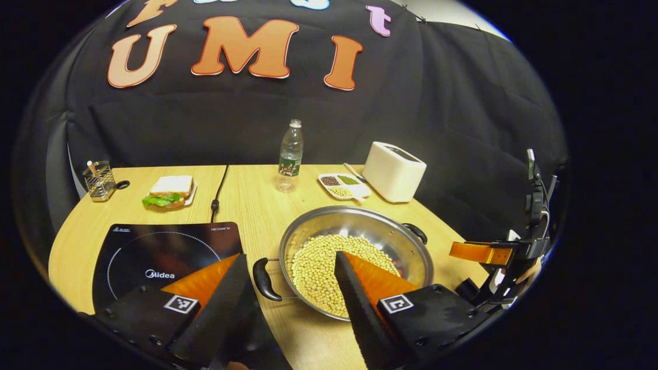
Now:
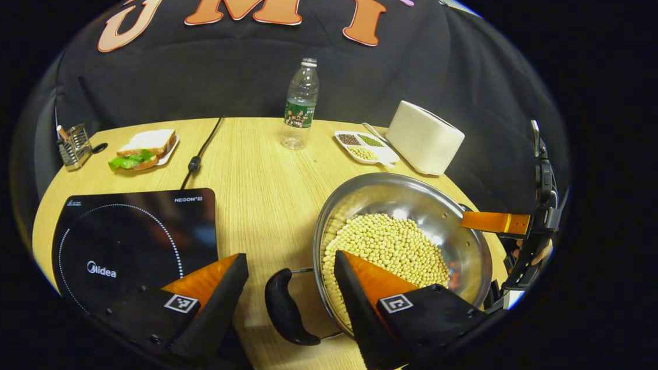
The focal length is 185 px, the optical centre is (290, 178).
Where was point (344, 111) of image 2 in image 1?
[326, 154]
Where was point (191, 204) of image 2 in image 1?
[222, 232]
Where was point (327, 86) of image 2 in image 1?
[311, 133]
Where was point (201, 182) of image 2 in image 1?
[221, 218]
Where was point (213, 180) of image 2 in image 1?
[230, 216]
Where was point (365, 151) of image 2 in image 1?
[341, 190]
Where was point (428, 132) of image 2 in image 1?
[393, 168]
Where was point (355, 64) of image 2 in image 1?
[334, 114]
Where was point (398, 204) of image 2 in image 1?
[362, 228]
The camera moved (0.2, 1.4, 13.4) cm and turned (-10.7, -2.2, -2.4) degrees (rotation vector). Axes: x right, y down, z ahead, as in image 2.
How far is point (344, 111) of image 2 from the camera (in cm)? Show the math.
Match in image 1: (326, 154)
Lens distortion: too large to triangulate
Depth ≈ 56.5 cm
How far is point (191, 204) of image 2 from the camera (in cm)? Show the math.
Match in image 1: (222, 232)
Lens distortion: too large to triangulate
Depth ≈ 19.6 cm
